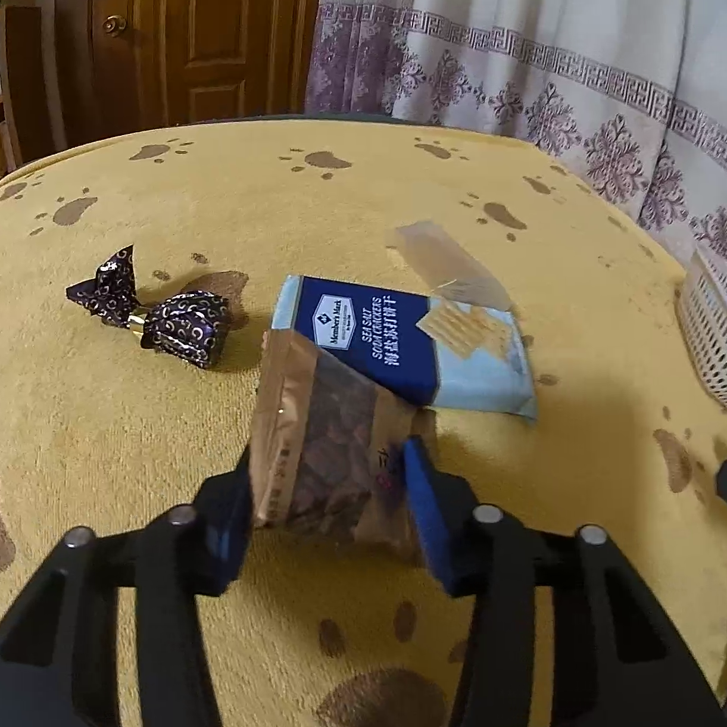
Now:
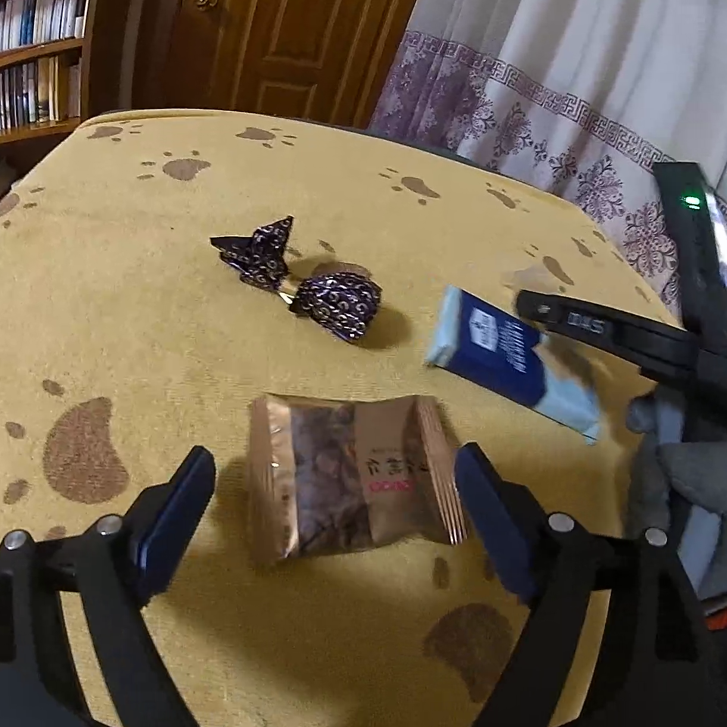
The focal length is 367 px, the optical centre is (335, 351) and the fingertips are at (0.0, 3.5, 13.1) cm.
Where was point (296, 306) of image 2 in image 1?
[148, 342]
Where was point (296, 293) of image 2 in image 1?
[143, 328]
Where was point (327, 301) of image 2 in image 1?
[165, 332]
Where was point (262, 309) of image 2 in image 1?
[124, 351]
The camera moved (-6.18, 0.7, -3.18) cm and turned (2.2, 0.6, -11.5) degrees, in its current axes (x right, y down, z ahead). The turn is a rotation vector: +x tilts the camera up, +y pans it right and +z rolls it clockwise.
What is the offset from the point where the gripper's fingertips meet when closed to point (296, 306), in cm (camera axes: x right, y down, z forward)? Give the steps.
Match in image 1: (148, 342)
Lens distortion: too large to triangulate
Estimated depth ≈ 17.6 cm
Right of the camera = (x - centre x) * depth / focal length = (296 - 335) * 17.6 / 367 = -1.9 cm
Down from the camera = (y - centre y) * depth / focal length = (306 - 351) * 17.6 / 367 = -2.2 cm
Offset = (right, down, depth) - fingertips = (-1.9, -2.2, 17.6) - (0.0, 3.5, 13.1) = (-1.9, -5.7, 4.5) cm
Between the fingers? no
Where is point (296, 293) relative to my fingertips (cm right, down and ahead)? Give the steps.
Match in image 1: (143, 328)
Lens distortion: too large to triangulate
Estimated depth ≈ 17.3 cm
Right of the camera = (x - centre x) * depth / focal length = (296 - 335) * 17.3 / 367 = -1.8 cm
Down from the camera = (y - centre y) * depth / focal length = (293 - 351) * 17.3 / 367 = -2.7 cm
Offset = (right, down, depth) - fingertips = (-1.8, -2.7, 17.3) - (0.0, 3.5, 13.1) = (-1.8, -6.2, 4.2) cm
Between the fingers? no
